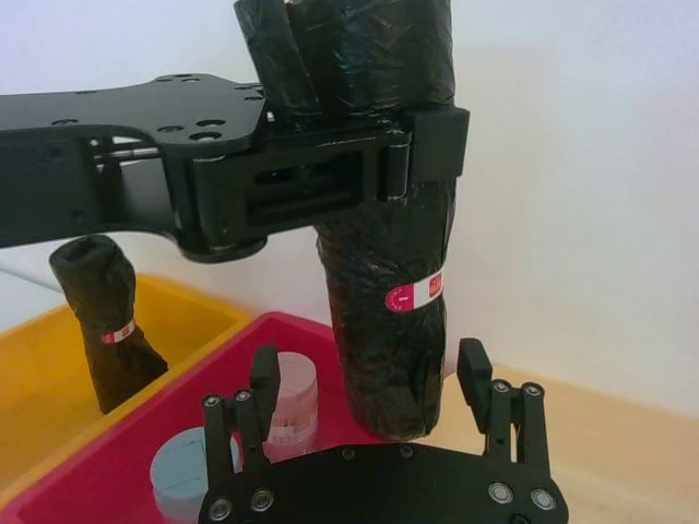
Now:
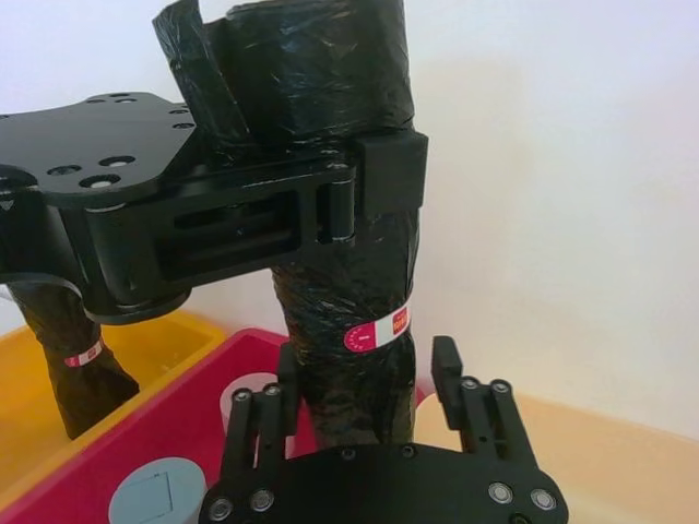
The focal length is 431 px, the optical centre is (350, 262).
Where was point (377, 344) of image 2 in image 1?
[414, 305]
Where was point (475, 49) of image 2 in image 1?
[502, 37]
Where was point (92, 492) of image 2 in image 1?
[129, 459]
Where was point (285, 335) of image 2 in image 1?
[309, 317]
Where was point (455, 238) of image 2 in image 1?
[478, 223]
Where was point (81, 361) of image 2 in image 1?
[116, 339]
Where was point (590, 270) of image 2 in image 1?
[611, 253]
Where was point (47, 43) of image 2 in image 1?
[84, 35]
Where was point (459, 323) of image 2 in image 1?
[480, 306]
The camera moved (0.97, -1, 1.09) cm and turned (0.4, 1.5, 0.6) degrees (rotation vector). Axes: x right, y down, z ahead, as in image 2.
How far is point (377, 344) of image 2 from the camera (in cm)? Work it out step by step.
In image 1: (414, 305)
Lens distortion: small
With the camera's turn undone = (414, 305) rotated by (-0.4, -1.5, -0.6) degrees = (403, 307)
Disparity in y = 307 − 344 = -37 px
Pixels from centre = 307 − 262 = 45 px
Depth = (focal length × move down − pixels from centre × move ahead) ÷ disparity = (431 × (-1) − 45 × 1.09) ÷ (-37) = (-431 − 49.05) ÷ (-37) = -480.05 ÷ (-37) = 13.0 cm
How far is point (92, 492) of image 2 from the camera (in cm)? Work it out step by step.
In image 1: (129, 459)
Lens distortion: small
With the camera's turn undone = (129, 459) rotated by (-0.4, -1.5, -0.6) degrees = (116, 468)
Disparity in x = 116 − 92 = 24 px
Pixels from centre = 116 − 350 = -234 px
Depth = (focal length × move right − pixels from centre × move ahead) ÷ disparity = (431 × 0.97 − (-234) × 1.09) ÷ 24 = (418.07 − (-255.06)) ÷ 24 = 673.13 ÷ 24 = 28.0 cm
